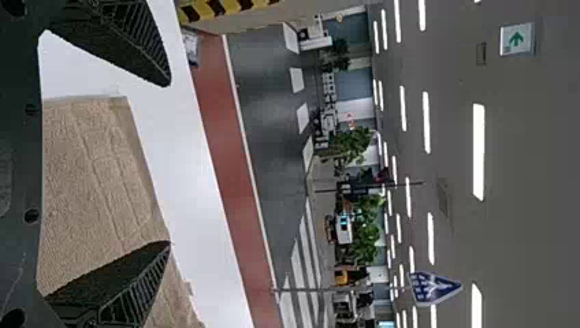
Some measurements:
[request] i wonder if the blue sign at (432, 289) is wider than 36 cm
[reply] yes
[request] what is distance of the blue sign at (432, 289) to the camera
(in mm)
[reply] 3003 mm
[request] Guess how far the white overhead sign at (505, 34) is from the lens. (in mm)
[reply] 2478 mm
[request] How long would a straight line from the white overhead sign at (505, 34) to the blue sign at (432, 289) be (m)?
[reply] 2.460 m
